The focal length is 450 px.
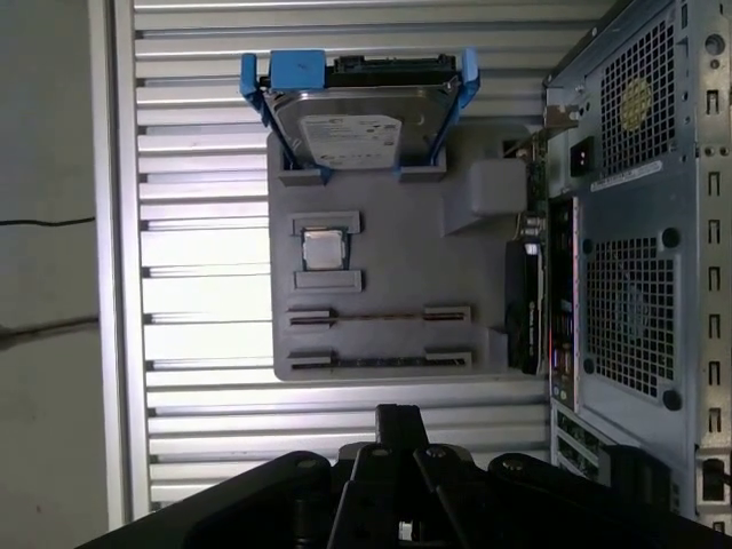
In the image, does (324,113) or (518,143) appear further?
(518,143)

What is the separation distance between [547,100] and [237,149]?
0.849ft

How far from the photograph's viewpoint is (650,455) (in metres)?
0.24

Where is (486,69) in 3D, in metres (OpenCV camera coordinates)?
(0.100, -0.177, 0.376)

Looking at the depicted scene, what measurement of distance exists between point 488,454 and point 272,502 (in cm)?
32.6

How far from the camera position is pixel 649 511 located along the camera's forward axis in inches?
3.40

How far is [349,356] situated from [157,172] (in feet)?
0.73

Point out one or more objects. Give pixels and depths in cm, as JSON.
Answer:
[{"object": "ram", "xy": [378, 315], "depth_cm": 36.9}, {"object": "black expansion card", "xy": [523, 302], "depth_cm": 30.4}, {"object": "small square white-topped chip", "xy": [323, 247], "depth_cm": 36.1}, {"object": "silver hard drive", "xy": [349, 127], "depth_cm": 26.7}, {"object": "grey holder", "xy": [412, 245], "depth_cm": 37.0}, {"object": "slatted aluminium table", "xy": [196, 263], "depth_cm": 37.6}]

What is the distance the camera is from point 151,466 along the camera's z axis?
37.8cm

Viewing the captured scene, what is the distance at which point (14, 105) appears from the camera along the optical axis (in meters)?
1.14

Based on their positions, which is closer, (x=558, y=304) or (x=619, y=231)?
(x=619, y=231)

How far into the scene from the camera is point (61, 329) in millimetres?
1160

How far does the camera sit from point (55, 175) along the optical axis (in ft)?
3.74

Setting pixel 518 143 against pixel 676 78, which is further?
pixel 518 143

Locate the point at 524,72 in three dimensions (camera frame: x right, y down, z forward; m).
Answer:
(0.132, -0.174, 0.376)

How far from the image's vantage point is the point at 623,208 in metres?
0.27

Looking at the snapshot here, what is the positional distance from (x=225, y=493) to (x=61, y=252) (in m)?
1.29

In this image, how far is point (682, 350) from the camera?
219mm
